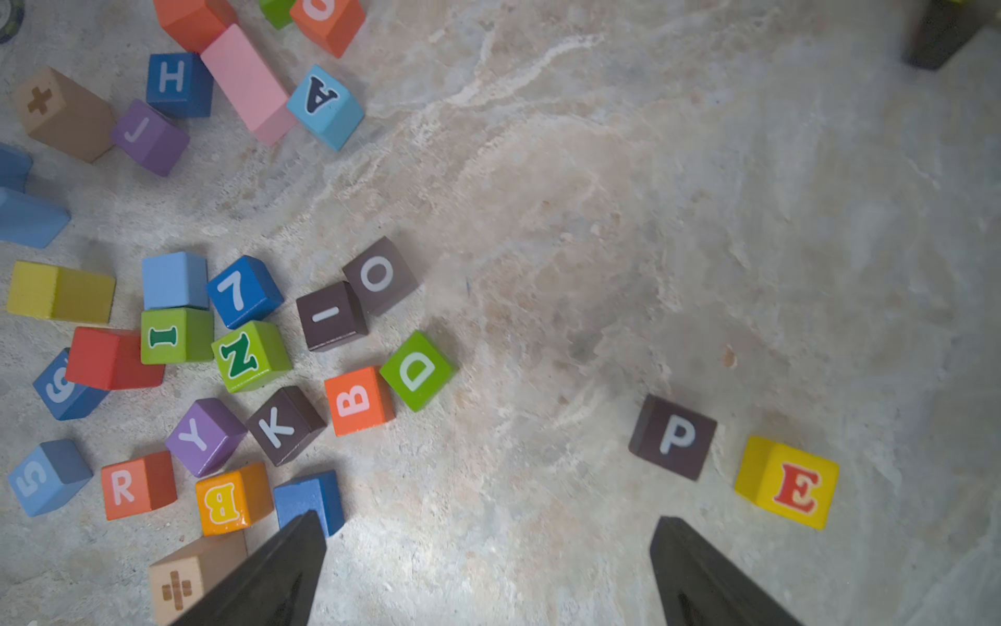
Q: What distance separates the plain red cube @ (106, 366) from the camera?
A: 7.7 in
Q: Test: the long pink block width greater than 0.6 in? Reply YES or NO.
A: YES
